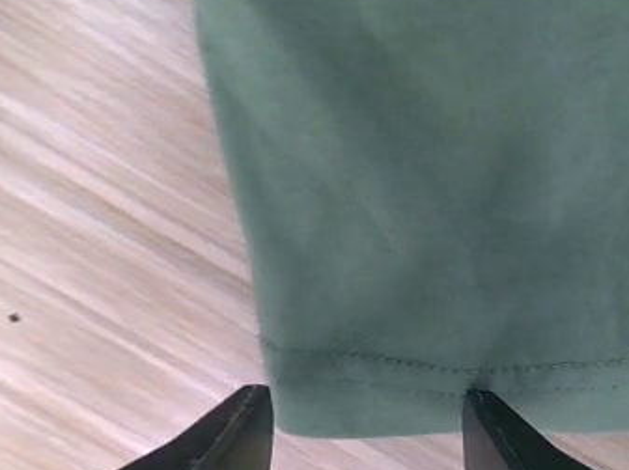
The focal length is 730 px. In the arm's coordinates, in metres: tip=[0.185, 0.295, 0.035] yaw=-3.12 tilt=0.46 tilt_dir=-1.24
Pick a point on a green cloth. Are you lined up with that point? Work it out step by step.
Green cloth: pixel (600, 146)
Spot straight below the gripper: (376, 358)
Error right in the picture ≈ 0.043 m
Error up in the picture ≈ 0.050 m
Picture right, in the arm's axes = (cos(yaw), sin(yaw)) = (cos(-3.12), sin(-3.12)) = (-1.000, -0.022)
Picture up, in the arm's axes = (-sin(yaw), cos(yaw)) = (0.022, -1.000)
Move = error right × picture right + error up × picture up = 0.043 × (-1.000, -0.022) + 0.050 × (0.022, -1.000) = (-0.042, -0.051) m
New position = tip + move = (0.185, 0.295) + (-0.042, -0.051) = (0.143, 0.244) m
Length of the move = √((-0.042)² + (-0.051)²) = 0.066 m
Lined up (within 0.02 m)? 0.066 ≥ 0.02, so no
